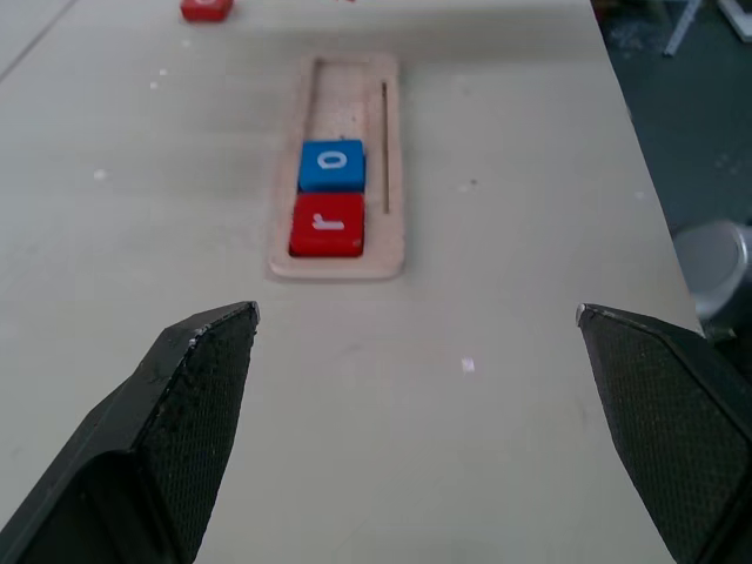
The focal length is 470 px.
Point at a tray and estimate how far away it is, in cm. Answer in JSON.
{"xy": [348, 94], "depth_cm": 25.9}
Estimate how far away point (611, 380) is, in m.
0.09
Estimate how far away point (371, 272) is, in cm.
19.2
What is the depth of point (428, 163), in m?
0.23
